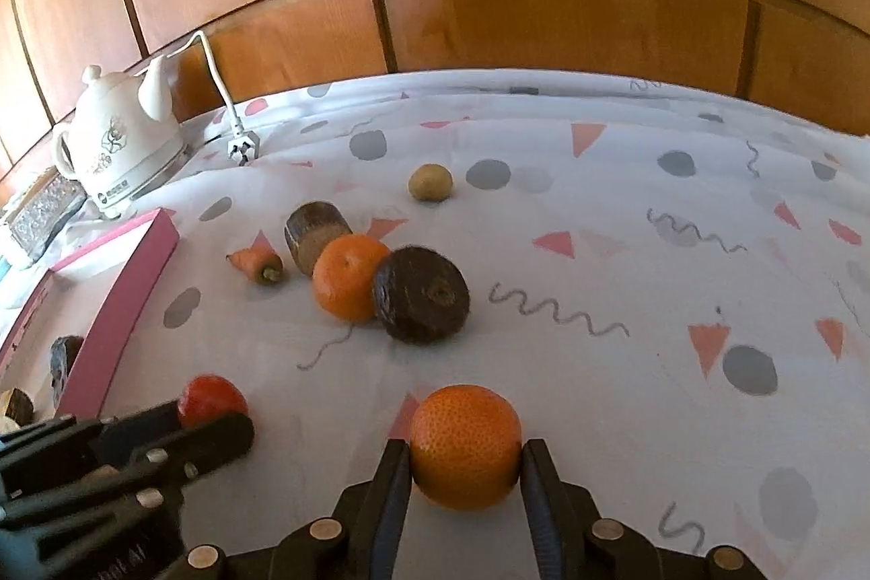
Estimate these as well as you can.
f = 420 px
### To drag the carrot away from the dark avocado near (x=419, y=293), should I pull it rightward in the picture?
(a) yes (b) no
b

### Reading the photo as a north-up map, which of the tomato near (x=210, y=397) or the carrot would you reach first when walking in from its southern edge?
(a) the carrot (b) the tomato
b

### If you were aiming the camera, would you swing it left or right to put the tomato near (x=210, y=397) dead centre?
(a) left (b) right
a

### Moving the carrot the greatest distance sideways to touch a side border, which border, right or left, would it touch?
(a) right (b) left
a

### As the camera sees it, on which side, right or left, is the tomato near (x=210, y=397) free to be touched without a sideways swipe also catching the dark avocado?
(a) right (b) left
b

